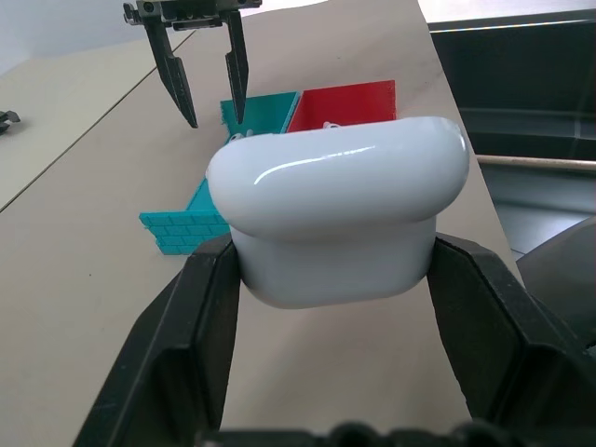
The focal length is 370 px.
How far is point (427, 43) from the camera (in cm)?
40.6
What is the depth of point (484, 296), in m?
0.069
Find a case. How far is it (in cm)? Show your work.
Pixel: (335, 219)
Opposite edges: (230, 228), (453, 201)
Apparent span = √((453 - 230)² + (228 - 201)²) = 225 px
True span ≈ 4.4 cm
Distance from the camera = focal length × true span / apparent span = 370 × 4.4 / 225 = 7.2 cm
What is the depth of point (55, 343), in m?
0.187
